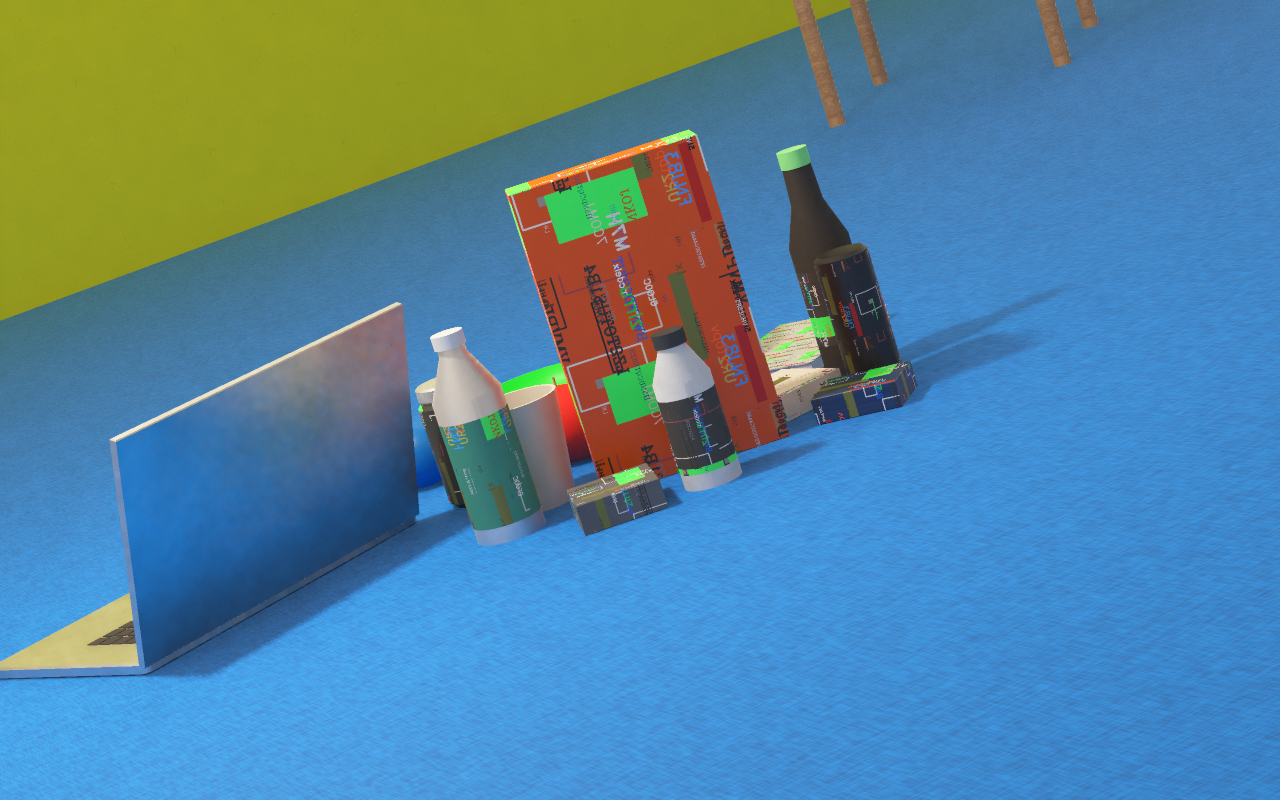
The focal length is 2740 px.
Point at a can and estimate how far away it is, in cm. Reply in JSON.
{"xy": [856, 308], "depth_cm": 256.8}
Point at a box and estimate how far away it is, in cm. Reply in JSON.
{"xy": [864, 393], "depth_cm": 250.0}
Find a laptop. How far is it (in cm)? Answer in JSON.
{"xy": [248, 500], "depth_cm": 244.5}
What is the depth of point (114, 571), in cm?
285.4
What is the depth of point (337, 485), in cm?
253.7
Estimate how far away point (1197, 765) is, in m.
1.501
